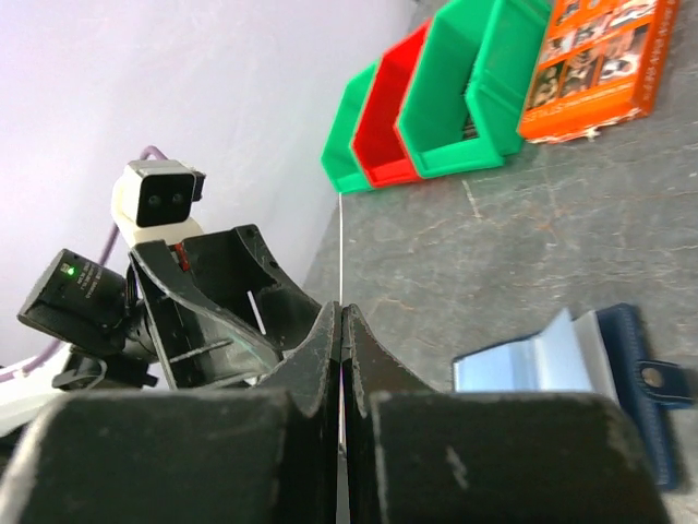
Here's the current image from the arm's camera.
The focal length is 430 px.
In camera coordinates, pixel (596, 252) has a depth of 29.8 cm.
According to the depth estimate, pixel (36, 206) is 67.3 cm from the camera.
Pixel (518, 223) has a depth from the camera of 37.1 cm.
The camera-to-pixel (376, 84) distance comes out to 57.7 cm.
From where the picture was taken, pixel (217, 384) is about 24.8 cm away.
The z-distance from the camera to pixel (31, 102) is 64.3 cm.
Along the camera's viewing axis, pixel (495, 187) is 41.4 cm out.
